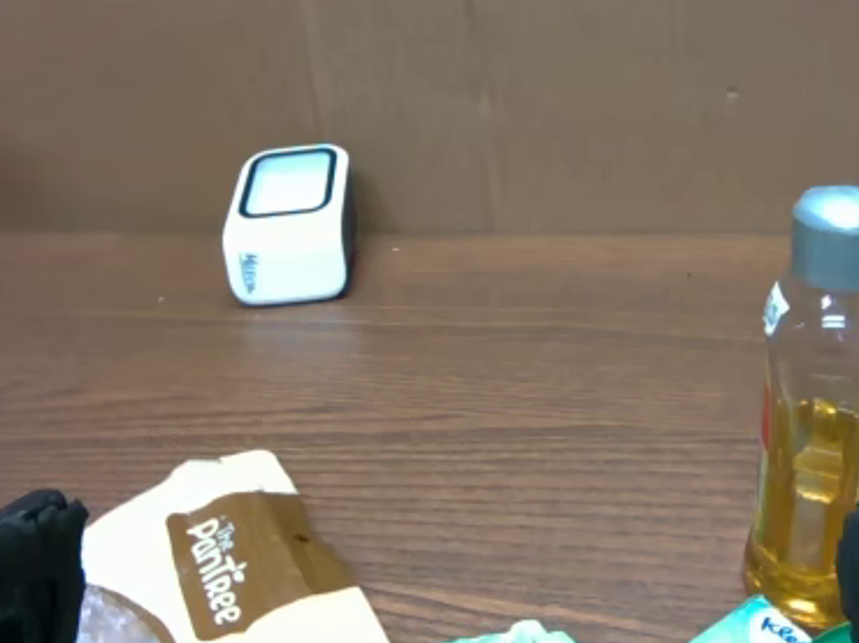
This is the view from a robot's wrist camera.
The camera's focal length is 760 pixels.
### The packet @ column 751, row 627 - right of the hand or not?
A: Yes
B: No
A

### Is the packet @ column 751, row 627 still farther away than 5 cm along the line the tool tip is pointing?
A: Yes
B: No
A

